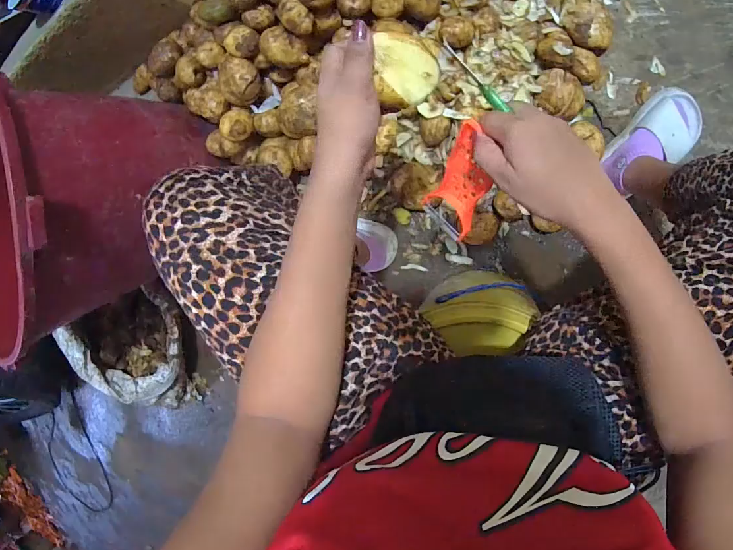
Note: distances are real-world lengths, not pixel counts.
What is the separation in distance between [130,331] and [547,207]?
3.238 ft

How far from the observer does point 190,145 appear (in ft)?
2.170

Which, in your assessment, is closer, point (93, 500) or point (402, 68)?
point (402, 68)

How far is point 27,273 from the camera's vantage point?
1.135 ft

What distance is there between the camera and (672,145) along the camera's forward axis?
0.494 metres

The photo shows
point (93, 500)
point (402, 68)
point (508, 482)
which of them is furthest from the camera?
point (93, 500)

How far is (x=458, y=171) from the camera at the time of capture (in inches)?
13.99

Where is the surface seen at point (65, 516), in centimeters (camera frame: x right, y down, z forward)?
(-170.3, 130.8, 150.8)

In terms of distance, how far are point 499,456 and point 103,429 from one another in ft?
4.825

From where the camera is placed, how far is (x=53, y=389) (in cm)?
100.4

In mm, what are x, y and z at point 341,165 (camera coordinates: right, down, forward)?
(-17, -78, 286)

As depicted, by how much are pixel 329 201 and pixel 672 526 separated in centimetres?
35.8

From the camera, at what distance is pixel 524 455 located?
20.9 centimetres

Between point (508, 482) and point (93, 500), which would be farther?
point (93, 500)

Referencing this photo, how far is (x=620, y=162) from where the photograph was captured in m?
0.530

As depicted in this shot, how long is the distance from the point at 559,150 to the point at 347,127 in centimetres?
15.0

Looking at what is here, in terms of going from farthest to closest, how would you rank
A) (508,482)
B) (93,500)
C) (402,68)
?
(93,500) > (402,68) > (508,482)

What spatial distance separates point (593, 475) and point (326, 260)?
9.26 inches

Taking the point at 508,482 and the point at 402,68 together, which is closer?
the point at 508,482

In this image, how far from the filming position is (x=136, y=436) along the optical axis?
1119 mm

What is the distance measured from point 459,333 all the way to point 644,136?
0.450 meters

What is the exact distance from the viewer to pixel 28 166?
1.121 ft

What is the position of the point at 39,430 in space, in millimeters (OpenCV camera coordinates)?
(-1535, 684, 1343)
